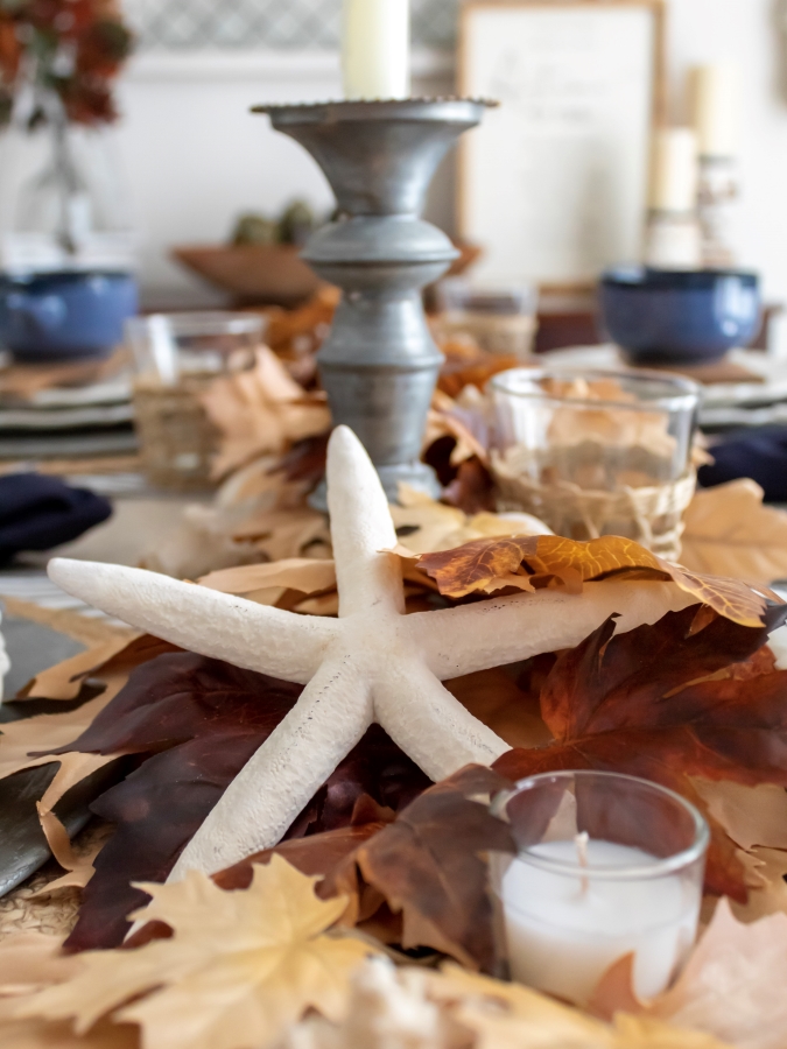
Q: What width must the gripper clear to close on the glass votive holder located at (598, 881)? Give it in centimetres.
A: 5.6 cm
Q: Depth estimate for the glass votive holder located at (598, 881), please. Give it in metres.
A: 0.408 m
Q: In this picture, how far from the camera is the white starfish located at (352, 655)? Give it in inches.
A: 19.6 in
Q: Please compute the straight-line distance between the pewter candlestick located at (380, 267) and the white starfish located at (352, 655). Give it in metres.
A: 0.224 m
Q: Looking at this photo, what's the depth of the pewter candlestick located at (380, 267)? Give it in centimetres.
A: 66.4 cm
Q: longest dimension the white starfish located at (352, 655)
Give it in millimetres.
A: 205 mm
